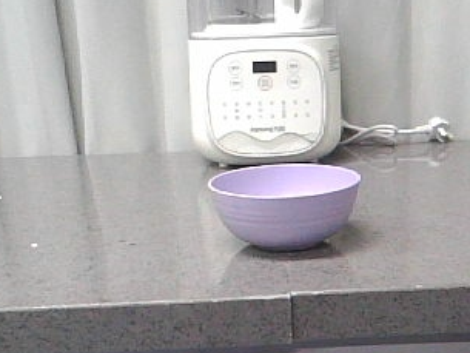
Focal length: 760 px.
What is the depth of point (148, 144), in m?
1.17
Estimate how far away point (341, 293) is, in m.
0.56
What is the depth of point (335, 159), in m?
1.05
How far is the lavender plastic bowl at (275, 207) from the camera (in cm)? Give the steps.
Physical size ≈ 11.4 cm
Endpoints: (216, 207), (352, 207)
Apparent size = 352 - 216 = 136 px
Distance = focal length · physical size / apparent size = 760 · 11.4 / 136 = 63.7 cm
